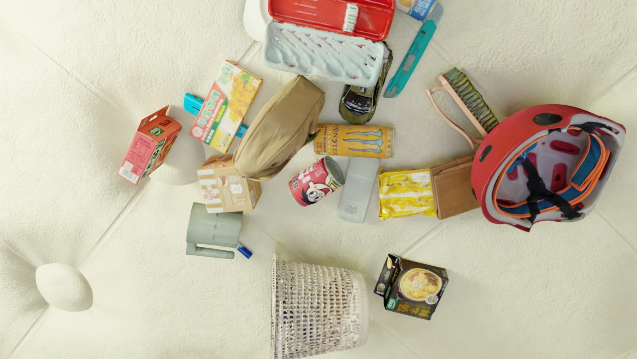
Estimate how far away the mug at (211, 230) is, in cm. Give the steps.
Edges: (187, 227), (239, 235)
Physical size ≈ 10.9 cm
Size in the image = √((239 - 187)² + (235 - 227)²) = 53 px
Focal length ≈ 460 px
Distance from the camera = focal length × physical size / size in the image = 460 × 10.9 / 53 = 94.6 cm
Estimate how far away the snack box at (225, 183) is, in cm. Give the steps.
Edges: (200, 183), (260, 183)
Physical size ≈ 11.8 cm
Size in the image = 260 - 200 = 60 px
Distance from the camera = focal length × physical size / size in the image = 460 × 11.8 / 60 = 90.5 cm
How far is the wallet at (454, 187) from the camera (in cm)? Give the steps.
Edges: (451, 161), (458, 214)
Physical size ≈ 9.9 cm
Size in the image = √((458 - 451)² + (214 - 161)²) = 53 px
Distance from the camera = focal length × physical size / size in the image = 460 × 9.9 / 53 = 85.9 cm
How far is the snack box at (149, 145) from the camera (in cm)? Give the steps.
Edges: (169, 106), (128, 181)
Physical size ≈ 16.2 cm
Size in the image = √((169 - 128)² + (181 - 106)²) = 85 px
Distance from the camera = focal length × physical size / size in the image = 460 × 16.2 / 85 = 87.7 cm
